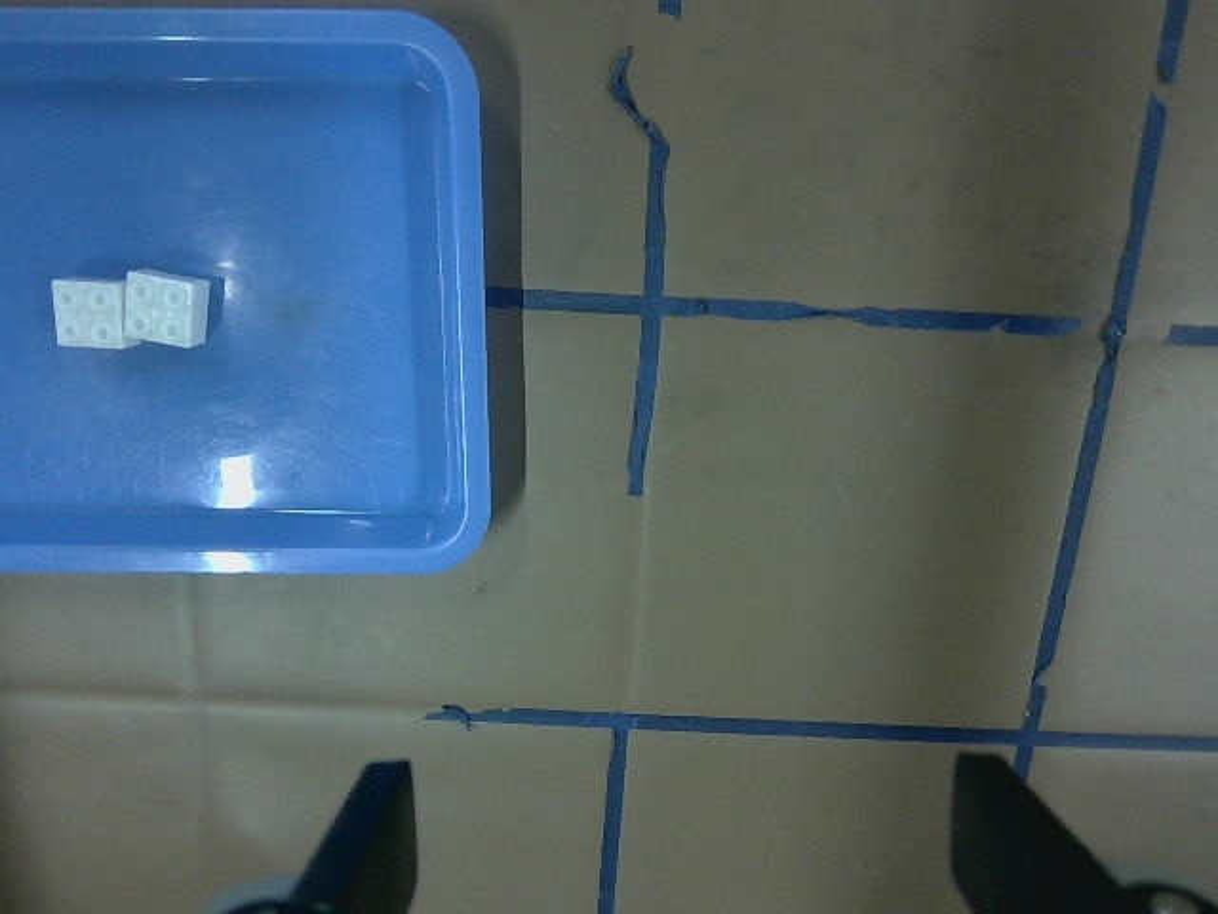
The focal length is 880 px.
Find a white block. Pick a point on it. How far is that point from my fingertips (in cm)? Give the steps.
Where the fingertips would meet: at (680, 781), depth ~ 16.0 cm
White block: at (166, 305), depth ~ 42.4 cm
Forward = object depth - fingertip depth = 42.4 - 16.0 = 26.4 cm
Right of the fingertips ~ -23.0 cm
Down from the fingertips ~ -13.0 cm
Distance = sqrt(forward**2 + right**2 + down**2) = sqrt(26.4**2 + (-23.0)**2 + (-13.0)**2) = 37.3 cm
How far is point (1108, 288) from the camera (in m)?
0.446
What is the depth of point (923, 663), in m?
0.502
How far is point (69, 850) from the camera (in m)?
0.533
